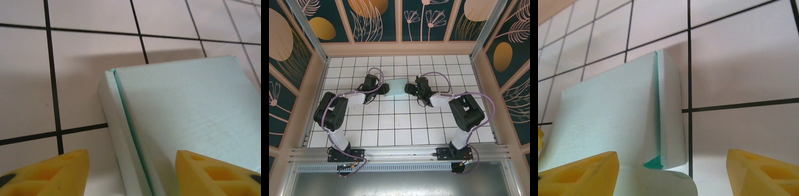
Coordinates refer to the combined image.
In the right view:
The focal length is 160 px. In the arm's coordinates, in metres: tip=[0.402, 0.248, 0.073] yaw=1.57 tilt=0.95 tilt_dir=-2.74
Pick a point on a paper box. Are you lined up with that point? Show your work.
Paper box: pixel (607, 114)
Where the gripper would land, going straight down: (704, 160)
Error right in the picture ≈ -0.067 m
Error up in the picture ≈ 0.039 m
Picture right, in the arm's axes = (cos(yaw), sin(yaw)) = (cos(1.57), sin(1.57)) = (0.001, 1.000)
Picture up, in the arm's axes = (-sin(yaw), cos(yaw)) = (-1.000, 0.001)
Move = error right · picture right + error up · picture up = -0.067 · (0.001, 1.000) + 0.039 · (-1.000, 0.001) = (-0.039, -0.067) m
Target = tip + move = (0.402, 0.248) + (-0.039, -0.067) = (0.363, 0.181) m
Distance to move = √((-0.039)² + (-0.067)²) = 0.078 m
Lined up (within 0.02 m)? 0.078 ≥ 0.02, so no
